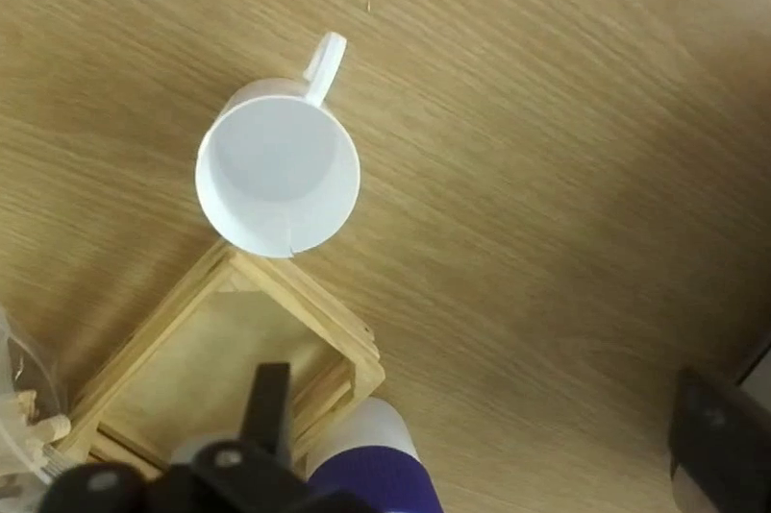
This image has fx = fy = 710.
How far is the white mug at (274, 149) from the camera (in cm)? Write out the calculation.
Physical size ≈ 6.7 cm
Endpoints: (197, 158), (352, 140)
Size in the image = √((352 − 197)² + (158 − 140)²) = 156 px
Distance from the camera = focal length × physical size ÷ size in the image = 710 × 6.7 ÷ 156 = 30.5 cm
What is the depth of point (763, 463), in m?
0.127
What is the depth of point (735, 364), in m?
0.474
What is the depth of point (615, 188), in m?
0.411
